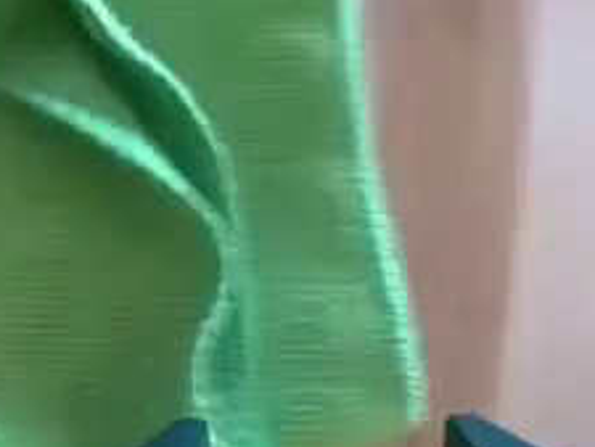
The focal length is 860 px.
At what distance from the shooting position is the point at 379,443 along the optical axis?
0.159 metres

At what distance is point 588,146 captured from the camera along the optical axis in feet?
0.652

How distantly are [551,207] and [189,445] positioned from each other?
0.398 feet

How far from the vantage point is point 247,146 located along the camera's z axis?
161 mm

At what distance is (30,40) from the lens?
15.2 centimetres

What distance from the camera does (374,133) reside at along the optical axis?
178mm

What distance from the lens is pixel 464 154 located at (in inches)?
7.29

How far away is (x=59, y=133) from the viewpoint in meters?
0.149

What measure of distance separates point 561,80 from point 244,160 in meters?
0.083

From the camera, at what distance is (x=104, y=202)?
15.0cm

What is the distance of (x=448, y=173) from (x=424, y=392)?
4.6 cm

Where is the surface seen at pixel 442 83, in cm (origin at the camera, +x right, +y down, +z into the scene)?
(3.0, -2.9, 18.8)

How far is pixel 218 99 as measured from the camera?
0.161m

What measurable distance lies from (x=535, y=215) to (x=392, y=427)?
0.059 metres

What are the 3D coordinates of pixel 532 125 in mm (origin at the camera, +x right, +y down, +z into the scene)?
(51, -21, 194)

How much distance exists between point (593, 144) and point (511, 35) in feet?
0.100

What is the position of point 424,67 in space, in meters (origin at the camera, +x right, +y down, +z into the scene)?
(0.026, -0.032, 0.187)
